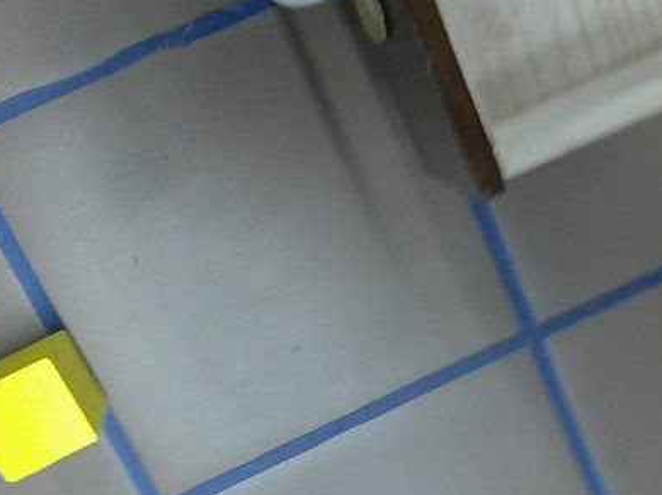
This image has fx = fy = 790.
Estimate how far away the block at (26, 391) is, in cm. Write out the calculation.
Physical size ≈ 6.1 cm
Opposite edges: (7, 355), (61, 458)
Size in pixels = √((61 − 7)² + (458 − 355)²) = 116 px
Distance from the camera = focal length × physical size / size in pixels = 790 × 6.1 / 116 = 41.5 cm
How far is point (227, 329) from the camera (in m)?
0.44
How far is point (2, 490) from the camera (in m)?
0.44
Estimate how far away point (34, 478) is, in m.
0.45
